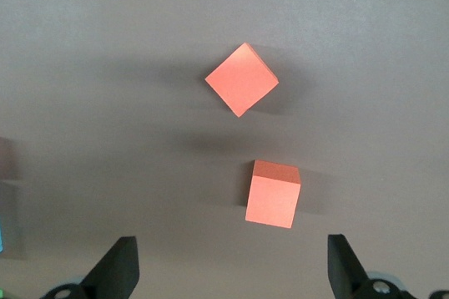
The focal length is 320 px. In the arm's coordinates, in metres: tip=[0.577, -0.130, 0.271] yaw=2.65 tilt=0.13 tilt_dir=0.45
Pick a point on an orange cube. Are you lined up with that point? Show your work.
Orange cube: at (275, 183)
Where the gripper would land: (260, 121)
Offset right in the picture ≈ 0.022 m
Offset up in the picture ≈ -0.064 m
Picture right, in the arm's axes = (cos(yaw), sin(yaw)) = (cos(2.65), sin(2.65)) = (-0.882, 0.472)
Picture up, in the arm's axes = (-sin(yaw), cos(yaw)) = (-0.472, -0.882)
Move = offset right · picture right + offset up · picture up = 0.022 · (-0.882, 0.472) + (-0.064) · (-0.472, -0.882) = (0.011, 0.067) m
New position = tip + move = (0.577, -0.130) + (0.011, 0.067) = (0.588, -0.063) m
Distance to move = √(0.011² + 0.067²) = 0.068 m
Lined up (within 0.02 m)? 0.068 ≥ 0.02, so no
